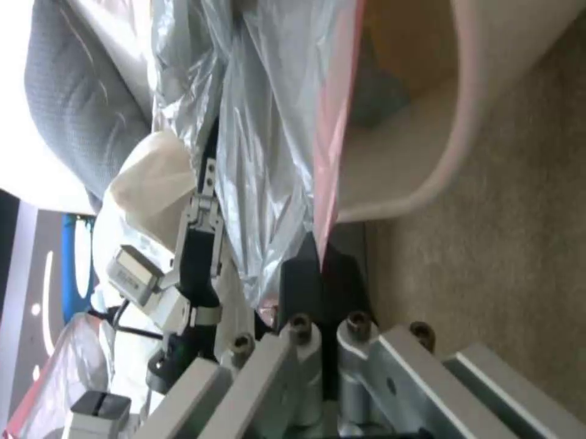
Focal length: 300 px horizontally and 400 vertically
Operator: What's the camera's distance to the spot at (132, 110)? Use a full sentence.
Robot: The distance between the camera and the spot at (132, 110) comes out to 27 inches.
Operator: What's the z-distance of the spot at (467, 231) from the camera? Use a full sentence.
Robot: The distance from the camera to the spot at (467, 231) is 20 inches.
Operator: Report the depth value at the spot at (511, 177). Use a full sentence.
Robot: From the lens, the spot at (511, 177) is about 17 inches away.
